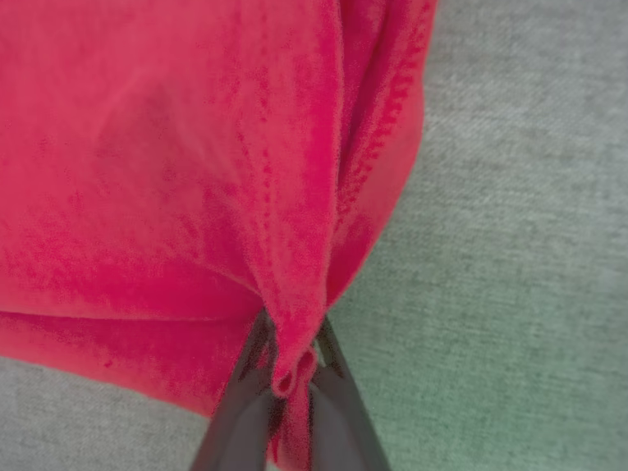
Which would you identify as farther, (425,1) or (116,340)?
(116,340)

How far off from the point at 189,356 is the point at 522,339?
0.256 feet

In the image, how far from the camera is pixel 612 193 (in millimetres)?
86

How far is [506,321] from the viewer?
9.4 centimetres

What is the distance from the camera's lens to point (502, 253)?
0.298 feet

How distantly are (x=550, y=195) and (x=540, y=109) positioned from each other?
0.018 meters

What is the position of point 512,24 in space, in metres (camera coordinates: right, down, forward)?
(0.039, -0.042, 0.083)

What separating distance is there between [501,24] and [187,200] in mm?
74

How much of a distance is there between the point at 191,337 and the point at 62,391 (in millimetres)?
53

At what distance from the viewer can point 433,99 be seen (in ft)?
0.284

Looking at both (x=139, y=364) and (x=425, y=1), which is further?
(x=139, y=364)

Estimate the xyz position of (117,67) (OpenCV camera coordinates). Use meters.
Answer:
(-0.044, -0.038, 0.088)

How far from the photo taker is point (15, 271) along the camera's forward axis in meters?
0.100

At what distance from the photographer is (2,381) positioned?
12.0 centimetres

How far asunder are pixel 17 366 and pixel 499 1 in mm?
157

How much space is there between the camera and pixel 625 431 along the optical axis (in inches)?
3.75

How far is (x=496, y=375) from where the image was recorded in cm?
9.7

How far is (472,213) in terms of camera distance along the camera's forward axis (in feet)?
0.295

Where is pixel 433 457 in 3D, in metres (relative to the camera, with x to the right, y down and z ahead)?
(0.030, 0.056, 0.104)

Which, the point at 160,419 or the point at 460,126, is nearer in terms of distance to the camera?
the point at 460,126

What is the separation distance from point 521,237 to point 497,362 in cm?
2.9
